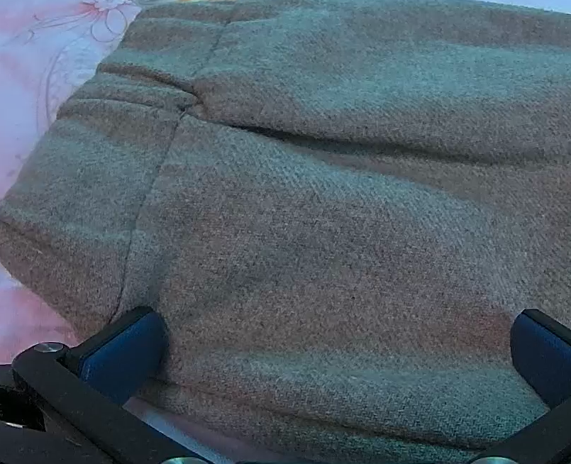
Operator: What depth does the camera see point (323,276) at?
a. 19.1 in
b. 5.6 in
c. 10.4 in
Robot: b.
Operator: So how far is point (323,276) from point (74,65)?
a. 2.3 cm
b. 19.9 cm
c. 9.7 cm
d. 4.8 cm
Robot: b.
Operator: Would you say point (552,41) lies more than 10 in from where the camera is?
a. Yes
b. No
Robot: b.
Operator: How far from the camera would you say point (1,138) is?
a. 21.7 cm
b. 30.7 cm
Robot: a.
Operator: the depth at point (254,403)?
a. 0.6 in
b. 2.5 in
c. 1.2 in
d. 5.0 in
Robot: d.
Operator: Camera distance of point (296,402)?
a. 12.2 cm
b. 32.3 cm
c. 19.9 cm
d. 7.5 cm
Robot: a.
